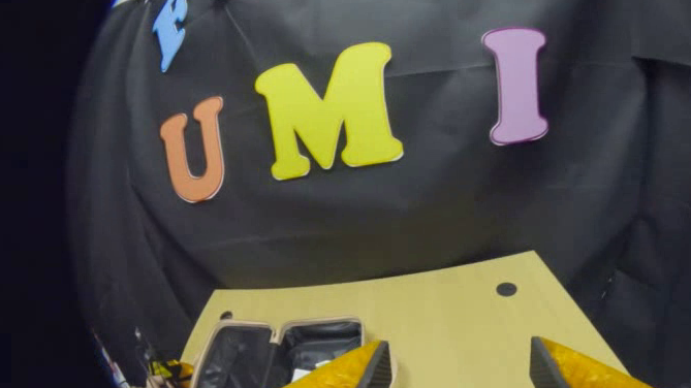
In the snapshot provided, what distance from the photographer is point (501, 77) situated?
26.52 inches

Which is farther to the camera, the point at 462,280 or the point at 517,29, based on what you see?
the point at 462,280

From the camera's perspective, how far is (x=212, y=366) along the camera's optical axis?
2.015 feet

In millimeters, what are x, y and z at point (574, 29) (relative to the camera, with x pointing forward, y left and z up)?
(613, -516, 495)

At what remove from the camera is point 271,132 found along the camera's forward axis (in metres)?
0.809

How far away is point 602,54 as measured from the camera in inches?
24.83

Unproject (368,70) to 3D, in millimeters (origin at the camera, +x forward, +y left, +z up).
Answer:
(716, -34, 311)

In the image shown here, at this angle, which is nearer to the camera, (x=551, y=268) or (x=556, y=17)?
(x=556, y=17)

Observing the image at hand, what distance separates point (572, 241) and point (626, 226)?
213 mm

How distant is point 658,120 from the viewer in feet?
2.074

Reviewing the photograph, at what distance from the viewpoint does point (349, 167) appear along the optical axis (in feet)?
2.651

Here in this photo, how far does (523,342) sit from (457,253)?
0.344m

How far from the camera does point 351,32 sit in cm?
69.2

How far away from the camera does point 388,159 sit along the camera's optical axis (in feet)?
2.572

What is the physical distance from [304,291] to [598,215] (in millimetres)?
898

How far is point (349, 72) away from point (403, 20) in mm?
179

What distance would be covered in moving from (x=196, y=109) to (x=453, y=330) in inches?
34.66

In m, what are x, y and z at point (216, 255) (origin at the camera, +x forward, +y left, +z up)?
(0.956, 0.400, -0.190)

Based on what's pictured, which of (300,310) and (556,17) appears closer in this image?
(556,17)

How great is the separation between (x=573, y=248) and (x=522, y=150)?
1.314 feet

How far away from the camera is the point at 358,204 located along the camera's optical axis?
0.836 meters
